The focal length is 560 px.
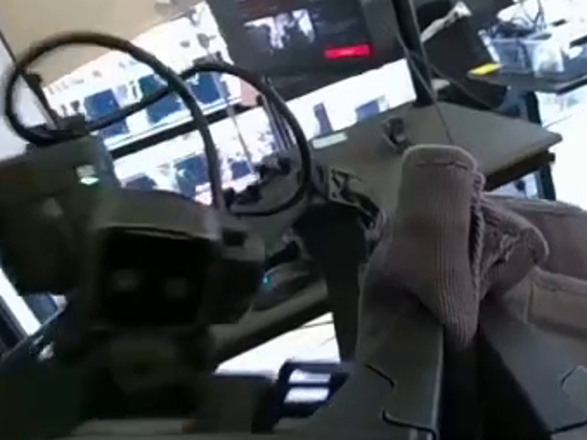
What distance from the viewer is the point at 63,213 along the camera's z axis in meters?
0.26

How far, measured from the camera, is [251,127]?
3.30 metres

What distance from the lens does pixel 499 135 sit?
39.63 inches

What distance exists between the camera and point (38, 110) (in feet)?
10.01

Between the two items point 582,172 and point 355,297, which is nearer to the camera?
point 355,297

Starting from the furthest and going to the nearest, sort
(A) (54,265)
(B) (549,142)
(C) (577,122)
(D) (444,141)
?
(C) (577,122)
(D) (444,141)
(B) (549,142)
(A) (54,265)

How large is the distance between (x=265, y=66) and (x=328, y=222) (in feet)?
2.53

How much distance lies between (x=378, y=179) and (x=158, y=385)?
84.3 cm

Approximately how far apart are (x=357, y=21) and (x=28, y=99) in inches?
99.62

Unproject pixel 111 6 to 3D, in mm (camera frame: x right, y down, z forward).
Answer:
(-906, -1095, 3079)

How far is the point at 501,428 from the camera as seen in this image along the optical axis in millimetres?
70

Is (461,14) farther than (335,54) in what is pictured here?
Yes

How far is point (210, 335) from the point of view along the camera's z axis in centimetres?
23.5

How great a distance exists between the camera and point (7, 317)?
2989mm

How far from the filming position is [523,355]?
0.07 meters

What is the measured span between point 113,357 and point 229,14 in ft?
3.81

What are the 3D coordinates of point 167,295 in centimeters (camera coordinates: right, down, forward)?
(-4.7, 2.9, 23.0)

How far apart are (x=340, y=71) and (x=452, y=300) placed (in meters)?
0.98

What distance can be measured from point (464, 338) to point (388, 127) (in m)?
1.16

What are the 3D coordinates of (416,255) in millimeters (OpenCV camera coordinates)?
(21, 6, 93)

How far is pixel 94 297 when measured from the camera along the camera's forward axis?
0.23 meters

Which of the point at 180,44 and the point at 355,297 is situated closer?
the point at 355,297

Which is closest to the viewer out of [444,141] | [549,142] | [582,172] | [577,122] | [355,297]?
[355,297]
